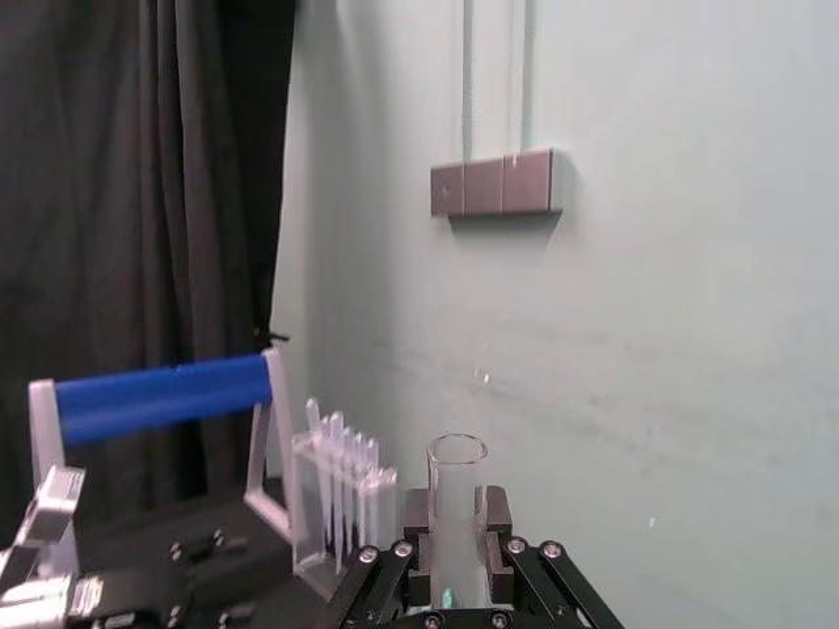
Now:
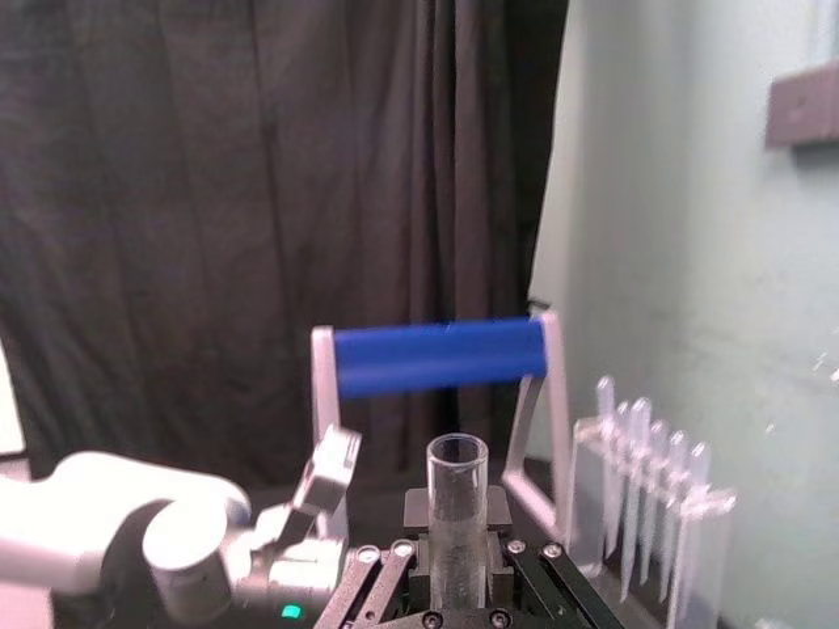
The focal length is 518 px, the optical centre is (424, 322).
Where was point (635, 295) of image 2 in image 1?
[357, 327]
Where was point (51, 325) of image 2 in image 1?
out of view
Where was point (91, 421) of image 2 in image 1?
out of view
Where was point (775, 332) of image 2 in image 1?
[451, 350]
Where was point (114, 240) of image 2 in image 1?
out of view
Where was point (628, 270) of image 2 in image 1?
[351, 306]
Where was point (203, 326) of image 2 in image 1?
out of view
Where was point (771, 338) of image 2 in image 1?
[449, 356]
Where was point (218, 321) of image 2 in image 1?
out of view
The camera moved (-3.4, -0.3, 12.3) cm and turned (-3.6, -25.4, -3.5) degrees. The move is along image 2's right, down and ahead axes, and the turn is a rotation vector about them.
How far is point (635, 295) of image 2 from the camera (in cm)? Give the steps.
Same point in image 1: (357, 327)
Lens distortion: small
Without the rotation = (357, 327) rotated by (3.6, 25.4, 3.5) degrees = (593, 296)
Disparity in x = 593 - 635 = -42 px
Pixels from centre = 593 - 424 = 169 px
Depth = (focal length * move right - pixels from centre * move ahead) / disparity = (518 * (-3.4) - 169 * 12.3) / (-42) = (-1761.2 - 2078.7) / (-42) = -3839.9 / (-42) = 91.4 cm
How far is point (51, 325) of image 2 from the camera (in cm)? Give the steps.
Same point in image 1: out of view, so can't triangulate
Estimated depth: about 111.1 cm
